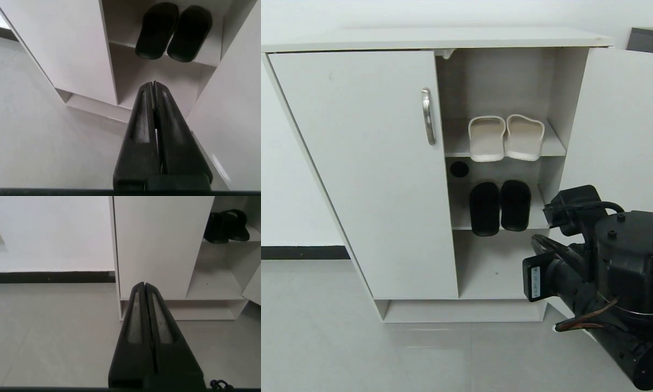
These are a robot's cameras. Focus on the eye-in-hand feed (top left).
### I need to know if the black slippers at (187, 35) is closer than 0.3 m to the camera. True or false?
False

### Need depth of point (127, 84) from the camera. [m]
0.685 m

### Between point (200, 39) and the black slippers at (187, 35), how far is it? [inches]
1.4 in

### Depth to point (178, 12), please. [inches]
19.2 in

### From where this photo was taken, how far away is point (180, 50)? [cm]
43.8 cm

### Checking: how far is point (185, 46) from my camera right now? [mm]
437 mm

